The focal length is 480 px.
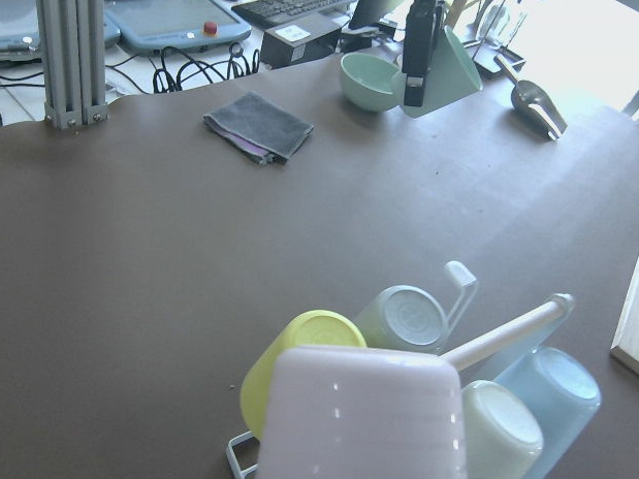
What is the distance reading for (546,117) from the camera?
3.309 feet

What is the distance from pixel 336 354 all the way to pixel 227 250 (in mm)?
400

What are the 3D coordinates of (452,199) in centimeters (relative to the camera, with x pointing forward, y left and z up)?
(74.5, -20.7, 6.2)

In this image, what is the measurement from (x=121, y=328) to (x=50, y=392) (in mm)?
78

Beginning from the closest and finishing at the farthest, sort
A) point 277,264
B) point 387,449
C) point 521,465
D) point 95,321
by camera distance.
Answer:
1. point 387,449
2. point 521,465
3. point 95,321
4. point 277,264

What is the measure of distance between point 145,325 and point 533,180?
27.89 inches

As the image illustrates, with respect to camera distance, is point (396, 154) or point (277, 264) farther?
point (396, 154)

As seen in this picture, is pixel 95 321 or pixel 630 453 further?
pixel 630 453

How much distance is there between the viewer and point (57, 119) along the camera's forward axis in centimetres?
58.6

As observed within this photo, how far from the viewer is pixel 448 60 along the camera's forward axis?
501mm

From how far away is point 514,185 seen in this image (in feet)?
2.72

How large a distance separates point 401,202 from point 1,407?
0.53 m

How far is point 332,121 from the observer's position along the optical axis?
0.80 metres

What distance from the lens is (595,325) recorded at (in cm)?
63.4

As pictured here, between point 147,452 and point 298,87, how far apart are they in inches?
25.69

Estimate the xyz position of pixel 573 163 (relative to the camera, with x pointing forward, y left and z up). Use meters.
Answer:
(0.954, -0.505, 0.151)

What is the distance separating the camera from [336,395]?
0.15 metres

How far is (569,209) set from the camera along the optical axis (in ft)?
2.71

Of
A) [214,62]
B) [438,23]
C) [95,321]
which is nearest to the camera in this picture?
[95,321]

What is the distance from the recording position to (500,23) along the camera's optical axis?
3.975 ft

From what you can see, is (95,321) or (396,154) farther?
(396,154)

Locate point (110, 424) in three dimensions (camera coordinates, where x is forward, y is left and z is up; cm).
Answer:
(38.2, 16.6, -14.8)

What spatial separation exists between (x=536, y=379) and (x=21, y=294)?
0.44m
